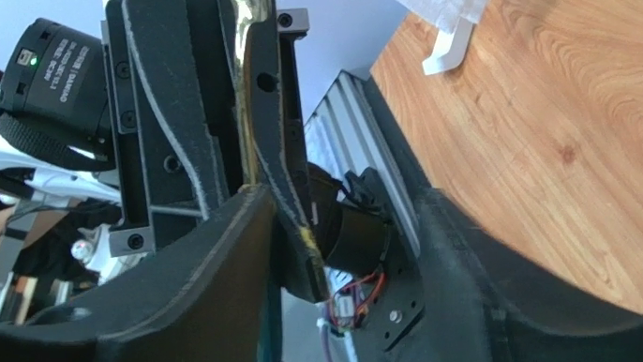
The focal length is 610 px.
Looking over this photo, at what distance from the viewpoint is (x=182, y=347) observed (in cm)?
8.3

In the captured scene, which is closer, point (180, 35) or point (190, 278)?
point (190, 278)

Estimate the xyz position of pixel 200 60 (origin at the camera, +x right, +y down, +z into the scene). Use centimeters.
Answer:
(-4.2, -4.2, 20.9)

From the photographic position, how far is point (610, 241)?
0.386 meters

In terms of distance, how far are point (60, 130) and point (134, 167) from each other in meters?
0.080

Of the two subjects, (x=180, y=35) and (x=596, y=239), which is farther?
(x=596, y=239)

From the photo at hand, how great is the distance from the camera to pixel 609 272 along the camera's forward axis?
1.250ft

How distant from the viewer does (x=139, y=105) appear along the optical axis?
8.49 inches

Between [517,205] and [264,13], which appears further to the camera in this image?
[517,205]

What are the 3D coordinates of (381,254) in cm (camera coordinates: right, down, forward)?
(5.8, 6.8, 57.6)

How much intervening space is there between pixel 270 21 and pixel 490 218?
327 millimetres

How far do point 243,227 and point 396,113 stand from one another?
1.834 ft

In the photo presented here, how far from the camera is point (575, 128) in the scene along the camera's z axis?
1.438 ft

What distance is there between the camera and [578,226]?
1.350 ft

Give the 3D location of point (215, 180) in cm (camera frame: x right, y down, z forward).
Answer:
(-3.2, 0.0, 18.3)

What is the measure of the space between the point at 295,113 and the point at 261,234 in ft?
0.364

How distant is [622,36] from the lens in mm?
426

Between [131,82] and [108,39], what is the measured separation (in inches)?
0.75

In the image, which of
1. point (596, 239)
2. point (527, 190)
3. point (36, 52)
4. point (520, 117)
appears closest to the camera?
point (36, 52)

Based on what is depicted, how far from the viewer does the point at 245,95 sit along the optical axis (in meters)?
0.198

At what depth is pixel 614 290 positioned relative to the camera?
0.373m

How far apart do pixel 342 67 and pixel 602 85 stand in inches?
17.66

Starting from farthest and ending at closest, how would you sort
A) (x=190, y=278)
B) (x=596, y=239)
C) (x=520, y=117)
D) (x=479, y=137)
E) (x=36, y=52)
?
(x=479, y=137), (x=520, y=117), (x=596, y=239), (x=36, y=52), (x=190, y=278)
